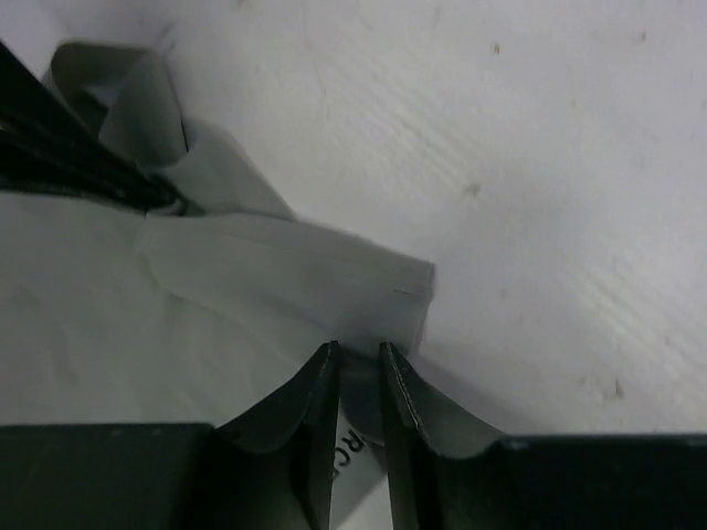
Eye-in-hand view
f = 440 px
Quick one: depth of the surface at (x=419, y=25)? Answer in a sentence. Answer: Along the camera's viewing axis, the surface at (x=419, y=25) is 146mm out.
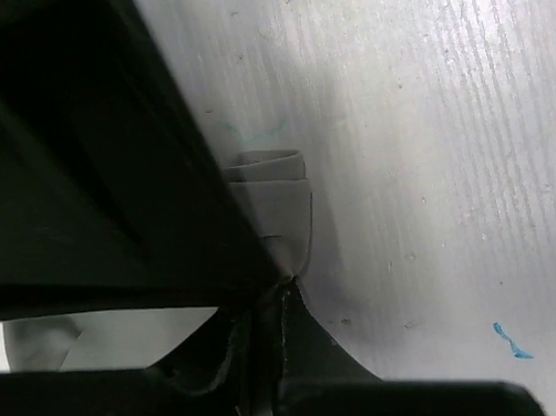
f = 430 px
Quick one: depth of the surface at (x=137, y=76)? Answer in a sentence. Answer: Along the camera's viewing axis, the surface at (x=137, y=76) is 85mm out.
